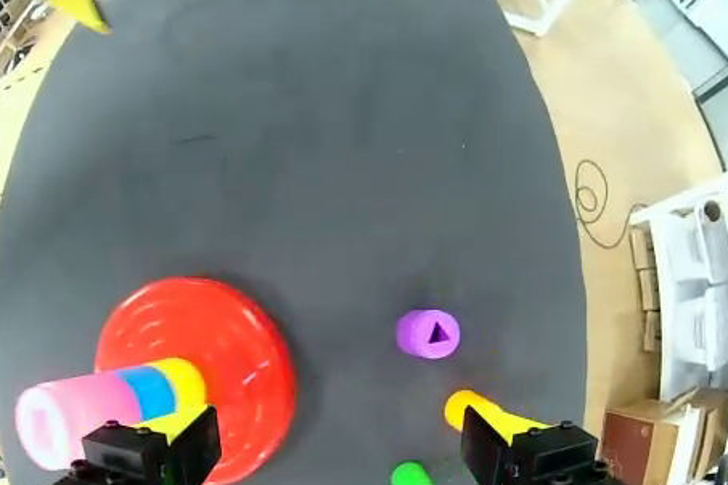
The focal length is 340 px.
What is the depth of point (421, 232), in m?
0.266
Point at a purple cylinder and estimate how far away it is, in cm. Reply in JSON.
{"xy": [426, 333], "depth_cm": 21.4}
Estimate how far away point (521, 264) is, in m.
0.267
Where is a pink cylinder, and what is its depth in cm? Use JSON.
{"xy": [79, 407], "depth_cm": 10.4}
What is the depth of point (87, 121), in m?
0.262
